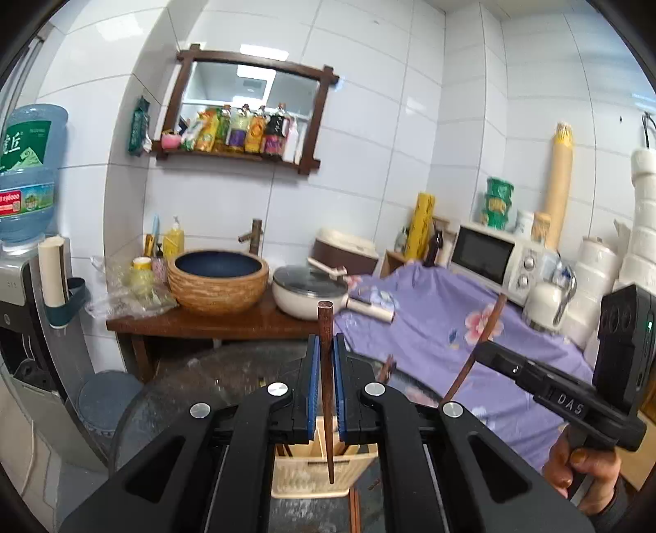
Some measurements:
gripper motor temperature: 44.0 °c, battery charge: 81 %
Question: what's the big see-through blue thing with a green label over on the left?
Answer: a water cooler bottle

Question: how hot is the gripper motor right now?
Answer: the gripper motor is at 44.0 °c.

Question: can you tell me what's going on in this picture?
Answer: a black two-fingered gripper holds a brown stick over a pale basket on a dark round table, in a white-tiled room with a basin, a pan, a microwave on a purple cloth and a hand holding another gripper on the right.

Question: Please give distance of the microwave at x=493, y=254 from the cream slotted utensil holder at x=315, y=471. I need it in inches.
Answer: about 40 inches

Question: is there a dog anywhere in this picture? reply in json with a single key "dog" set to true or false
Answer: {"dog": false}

